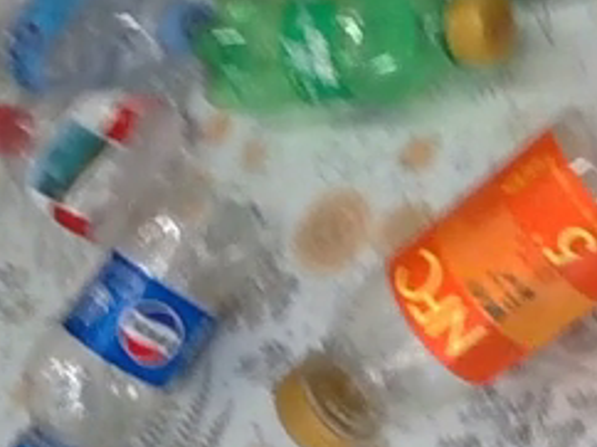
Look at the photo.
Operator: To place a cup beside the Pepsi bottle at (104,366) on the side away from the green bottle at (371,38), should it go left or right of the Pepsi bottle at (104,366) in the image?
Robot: left
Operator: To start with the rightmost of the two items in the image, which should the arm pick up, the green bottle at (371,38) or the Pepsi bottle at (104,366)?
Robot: the green bottle
